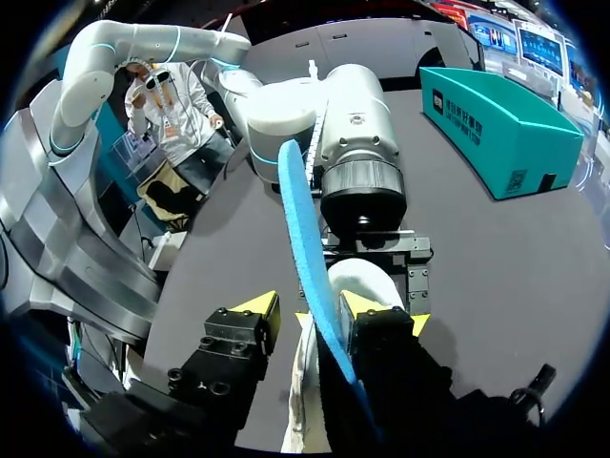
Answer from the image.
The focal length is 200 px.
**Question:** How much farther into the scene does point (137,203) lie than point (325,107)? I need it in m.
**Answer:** 0.627 m farther.

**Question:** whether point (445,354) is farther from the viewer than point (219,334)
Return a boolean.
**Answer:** true

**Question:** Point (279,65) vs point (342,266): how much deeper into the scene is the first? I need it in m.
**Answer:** I'd say 1.728 m.

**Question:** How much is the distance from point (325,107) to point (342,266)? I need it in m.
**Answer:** ~0.210 m

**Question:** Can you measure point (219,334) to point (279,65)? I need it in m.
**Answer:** ~2.581 m

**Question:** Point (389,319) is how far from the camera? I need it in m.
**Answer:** I'd say 0.078 m.

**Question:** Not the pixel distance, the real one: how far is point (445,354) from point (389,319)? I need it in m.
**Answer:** It comes to 0.151 m.

